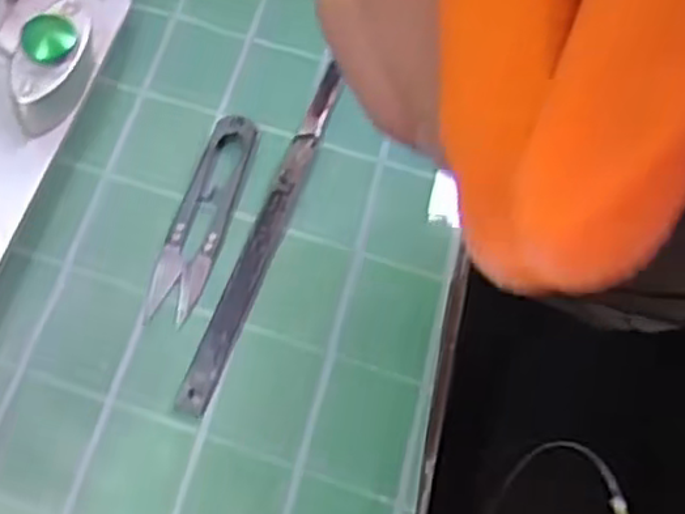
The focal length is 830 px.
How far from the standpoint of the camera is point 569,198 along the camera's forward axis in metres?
0.10

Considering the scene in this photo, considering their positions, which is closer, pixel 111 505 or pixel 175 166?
pixel 111 505

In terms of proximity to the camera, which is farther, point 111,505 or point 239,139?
point 239,139

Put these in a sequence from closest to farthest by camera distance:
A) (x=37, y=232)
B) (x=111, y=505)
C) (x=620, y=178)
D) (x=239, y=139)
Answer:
(x=620, y=178) → (x=111, y=505) → (x=37, y=232) → (x=239, y=139)

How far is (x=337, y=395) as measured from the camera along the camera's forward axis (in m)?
0.34

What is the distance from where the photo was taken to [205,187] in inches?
14.29

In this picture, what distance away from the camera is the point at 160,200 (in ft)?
1.17

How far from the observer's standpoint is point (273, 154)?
37.7cm

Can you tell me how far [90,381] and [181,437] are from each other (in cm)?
4.2

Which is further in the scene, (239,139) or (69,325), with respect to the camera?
(239,139)

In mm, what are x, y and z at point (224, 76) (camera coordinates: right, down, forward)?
(-57, -86, 390)

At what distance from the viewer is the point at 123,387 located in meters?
0.32

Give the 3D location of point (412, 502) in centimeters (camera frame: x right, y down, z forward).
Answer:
(2.3, 9.0, 32.6)

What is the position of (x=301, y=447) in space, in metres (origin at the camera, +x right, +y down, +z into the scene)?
(-0.018, 0.072, 0.325)

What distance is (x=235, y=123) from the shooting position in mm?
372

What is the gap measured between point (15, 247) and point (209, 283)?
8.4 centimetres

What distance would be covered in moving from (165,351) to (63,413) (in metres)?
0.05

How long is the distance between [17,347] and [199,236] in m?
0.09

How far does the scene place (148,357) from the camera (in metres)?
0.33

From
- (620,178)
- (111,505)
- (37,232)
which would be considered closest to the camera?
(620,178)

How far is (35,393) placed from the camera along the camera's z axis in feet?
1.02

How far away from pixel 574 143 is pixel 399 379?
24.9cm

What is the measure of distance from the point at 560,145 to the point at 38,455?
0.845 feet
